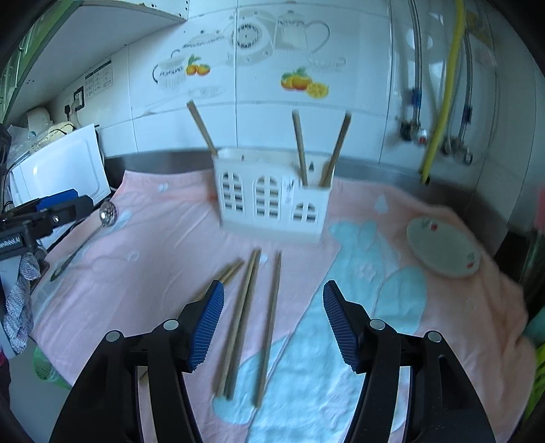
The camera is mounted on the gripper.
How much distance separates the camera from point column 205, row 388 in millimeters? A rough figure will do. Return JSON.
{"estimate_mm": 171}
Is the camera closer to point column 336, row 321 than to point column 415, row 320? Return JSON.
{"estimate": true}
When you look at this picture and think about how far things are from the camera, which would you say is nearer, point column 131, row 201 or point column 414, row 183? Return JSON.
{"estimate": "point column 414, row 183"}
